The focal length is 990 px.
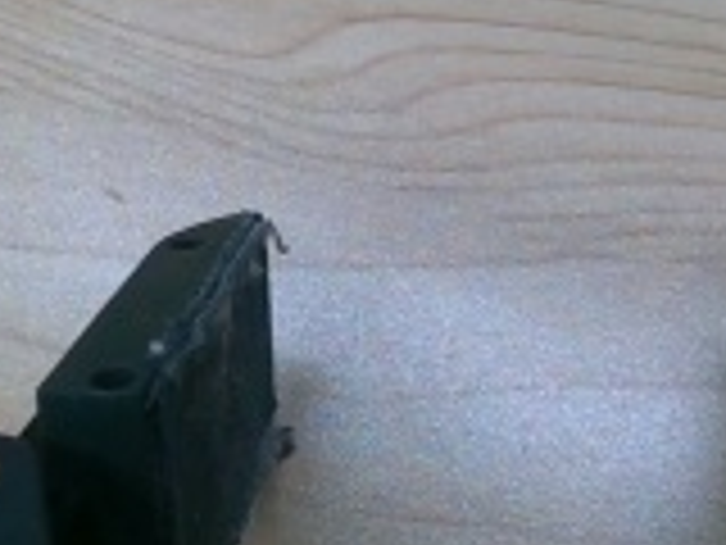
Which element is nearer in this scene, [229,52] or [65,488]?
[65,488]

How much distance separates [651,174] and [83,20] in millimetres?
79

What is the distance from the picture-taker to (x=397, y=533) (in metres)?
0.102

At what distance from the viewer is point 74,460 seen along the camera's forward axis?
0.066m

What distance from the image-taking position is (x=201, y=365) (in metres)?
0.072

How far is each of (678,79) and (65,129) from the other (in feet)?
0.261

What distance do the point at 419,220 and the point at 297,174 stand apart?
0.017 m

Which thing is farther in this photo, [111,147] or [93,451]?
[111,147]

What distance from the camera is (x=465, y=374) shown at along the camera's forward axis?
11.0cm

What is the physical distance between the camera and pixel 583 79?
12.8 centimetres

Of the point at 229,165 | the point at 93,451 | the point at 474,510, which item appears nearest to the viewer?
the point at 93,451

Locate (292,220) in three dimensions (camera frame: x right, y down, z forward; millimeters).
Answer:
(-8, -6, 120)

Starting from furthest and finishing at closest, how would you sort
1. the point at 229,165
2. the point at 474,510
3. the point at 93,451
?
the point at 229,165, the point at 474,510, the point at 93,451

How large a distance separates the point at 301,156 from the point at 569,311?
39mm

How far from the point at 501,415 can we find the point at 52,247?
0.057m

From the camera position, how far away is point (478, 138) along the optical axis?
0.124 meters

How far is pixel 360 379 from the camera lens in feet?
0.361

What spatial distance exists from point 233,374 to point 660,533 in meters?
0.049

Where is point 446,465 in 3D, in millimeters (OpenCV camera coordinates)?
(9, 20, 105)

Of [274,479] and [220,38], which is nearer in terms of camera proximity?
[274,479]

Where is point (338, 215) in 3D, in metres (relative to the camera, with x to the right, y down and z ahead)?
(-0.003, -0.007, 0.120)

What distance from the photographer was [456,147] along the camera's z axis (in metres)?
0.124

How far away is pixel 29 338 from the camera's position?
115mm
